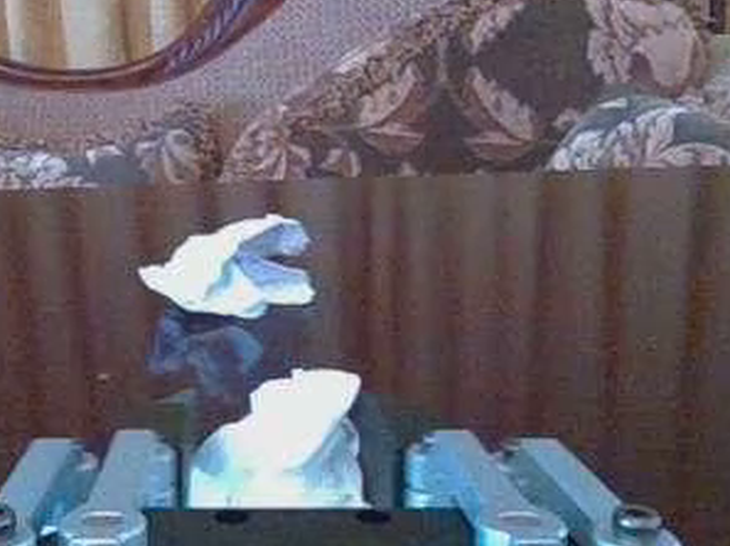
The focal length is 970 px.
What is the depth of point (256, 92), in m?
1.63
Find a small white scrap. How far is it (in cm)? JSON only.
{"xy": [224, 271], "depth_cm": 34.0}
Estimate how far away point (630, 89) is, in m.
1.32
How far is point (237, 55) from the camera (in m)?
1.67
